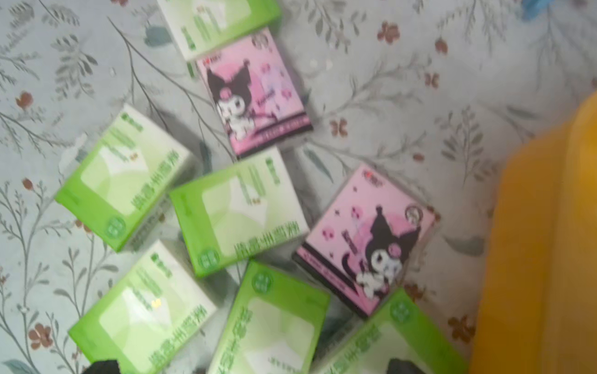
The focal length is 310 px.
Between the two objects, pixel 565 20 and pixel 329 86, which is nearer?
pixel 329 86

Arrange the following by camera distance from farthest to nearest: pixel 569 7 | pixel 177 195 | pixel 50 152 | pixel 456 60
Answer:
pixel 569 7
pixel 456 60
pixel 50 152
pixel 177 195

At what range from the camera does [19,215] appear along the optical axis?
0.188 meters

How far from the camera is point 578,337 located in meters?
0.219

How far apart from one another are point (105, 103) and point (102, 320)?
143 millimetres

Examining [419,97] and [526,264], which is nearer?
[526,264]

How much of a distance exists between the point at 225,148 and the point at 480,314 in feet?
0.628

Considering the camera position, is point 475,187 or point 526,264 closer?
point 526,264

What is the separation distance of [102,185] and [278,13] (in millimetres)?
154

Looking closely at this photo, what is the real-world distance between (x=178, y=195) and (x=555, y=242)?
193mm

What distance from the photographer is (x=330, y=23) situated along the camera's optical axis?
0.247 meters

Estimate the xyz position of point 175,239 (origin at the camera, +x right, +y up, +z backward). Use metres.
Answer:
(-0.085, -0.033, -0.200)

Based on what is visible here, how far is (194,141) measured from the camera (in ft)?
0.708

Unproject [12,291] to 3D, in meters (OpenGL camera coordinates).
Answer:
(-0.192, -0.065, -0.177)

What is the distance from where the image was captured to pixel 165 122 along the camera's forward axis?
0.216m

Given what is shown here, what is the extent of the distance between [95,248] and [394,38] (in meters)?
0.258

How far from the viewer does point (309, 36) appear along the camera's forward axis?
243mm

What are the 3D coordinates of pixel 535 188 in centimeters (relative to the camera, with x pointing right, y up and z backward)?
(12.7, -0.2, -19.1)

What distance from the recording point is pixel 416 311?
0.607ft

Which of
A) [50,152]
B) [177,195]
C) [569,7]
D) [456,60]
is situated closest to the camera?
[177,195]

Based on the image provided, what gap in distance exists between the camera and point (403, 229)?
0.193 meters

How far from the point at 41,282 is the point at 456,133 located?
303mm

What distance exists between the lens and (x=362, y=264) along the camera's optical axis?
187 mm
